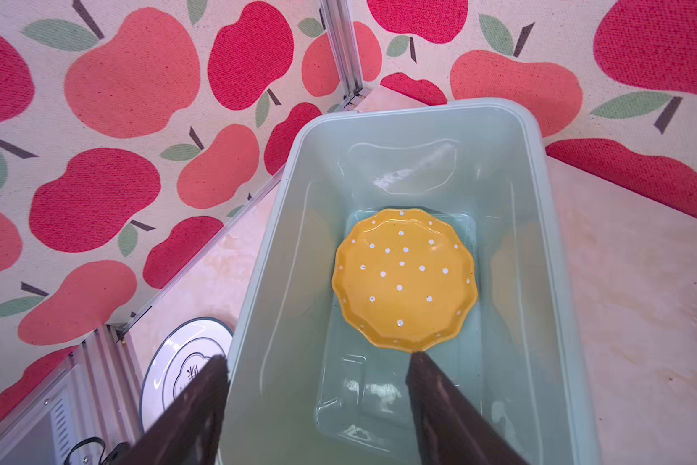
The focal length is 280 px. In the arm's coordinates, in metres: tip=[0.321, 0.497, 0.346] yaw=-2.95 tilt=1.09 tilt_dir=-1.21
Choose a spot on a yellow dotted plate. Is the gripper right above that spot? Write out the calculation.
Yellow dotted plate: pixel (404, 279)
Going straight down, the gripper lands at: (394, 399)
Offset right in the picture: about 0.037 m
Offset up in the picture: about 0.135 m
Picture right, in the arm's axes = (cos(yaw), sin(yaw)) = (cos(-2.95), sin(-2.95)) = (-0.982, -0.190)
Picture up, in the arm's axes = (-sin(yaw), cos(yaw)) = (0.190, -0.982)
Move = offset right * picture right + offset up * picture up = 0.037 * (-0.982, -0.190) + 0.135 * (0.190, -0.982) = (-0.011, -0.140) m
Goal = tip + move = (0.321, 0.497) + (-0.011, -0.140) = (0.310, 0.357) m
Distance to move = sqrt((-0.011)^2 + (-0.140)^2) = 0.140 m
Lined up (within 0.02 m)? 0.140 >= 0.02, so no
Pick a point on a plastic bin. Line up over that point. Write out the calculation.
Plastic bin: pixel (259, 273)
Going straight down, the gripper lands at: (394, 399)
Offset right in the picture: about -0.100 m
Offset up in the picture: about 0.096 m
Picture right, in the arm's axes = (cos(yaw), sin(yaw)) = (cos(-2.95), sin(-2.95)) = (-0.982, -0.190)
Picture up, in the arm's axes = (-sin(yaw), cos(yaw)) = (0.190, -0.982)
Move = offset right * picture right + offset up * picture up = -0.100 * (-0.982, -0.190) + 0.096 * (0.190, -0.982) = (0.116, -0.075) m
Goal = tip + move = (0.321, 0.497) + (0.116, -0.075) = (0.437, 0.422) m
Distance to move = sqrt(0.116^2 + (-0.075)^2) = 0.138 m
Already lined up (within 0.02 m)? 0.138 >= 0.02, so no
